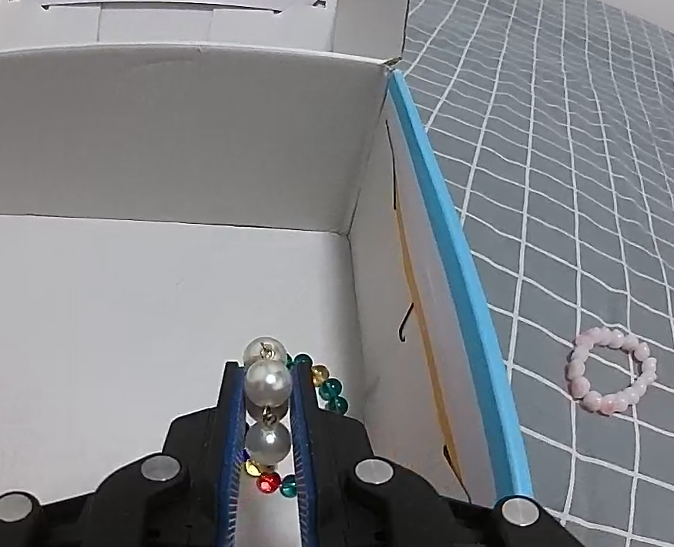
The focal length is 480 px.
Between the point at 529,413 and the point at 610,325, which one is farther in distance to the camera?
the point at 610,325

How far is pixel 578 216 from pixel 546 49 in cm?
44.1

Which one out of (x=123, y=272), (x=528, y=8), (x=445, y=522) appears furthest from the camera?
(x=528, y=8)

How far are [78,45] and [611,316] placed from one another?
0.36 metres

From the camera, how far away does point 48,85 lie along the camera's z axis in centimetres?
19.1

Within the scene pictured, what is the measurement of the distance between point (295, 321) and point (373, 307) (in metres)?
0.05

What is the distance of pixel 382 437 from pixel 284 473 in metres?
0.05

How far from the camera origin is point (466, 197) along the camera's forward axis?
0.35m

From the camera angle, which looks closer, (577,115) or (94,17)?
(94,17)

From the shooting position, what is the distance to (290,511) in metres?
0.19

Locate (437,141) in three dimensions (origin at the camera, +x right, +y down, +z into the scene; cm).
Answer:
(9.0, -11.4, 39.7)

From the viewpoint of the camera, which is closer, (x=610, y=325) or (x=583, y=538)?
(x=583, y=538)

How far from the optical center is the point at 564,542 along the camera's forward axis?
0.06 m

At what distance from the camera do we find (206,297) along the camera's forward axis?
0.25 meters

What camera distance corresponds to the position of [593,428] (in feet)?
0.77

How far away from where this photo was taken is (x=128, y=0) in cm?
35.8

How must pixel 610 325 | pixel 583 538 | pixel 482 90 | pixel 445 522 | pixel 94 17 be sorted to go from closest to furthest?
pixel 445 522
pixel 583 538
pixel 610 325
pixel 94 17
pixel 482 90

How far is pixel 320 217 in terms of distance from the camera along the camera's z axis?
284 millimetres

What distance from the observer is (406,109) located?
0.19 m

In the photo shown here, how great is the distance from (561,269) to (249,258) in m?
0.22

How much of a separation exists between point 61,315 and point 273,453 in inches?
6.84

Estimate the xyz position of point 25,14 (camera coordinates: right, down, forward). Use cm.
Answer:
(-29.4, -25.6, 33.7)

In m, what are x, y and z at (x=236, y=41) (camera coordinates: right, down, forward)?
(-0.088, -0.214, 0.392)
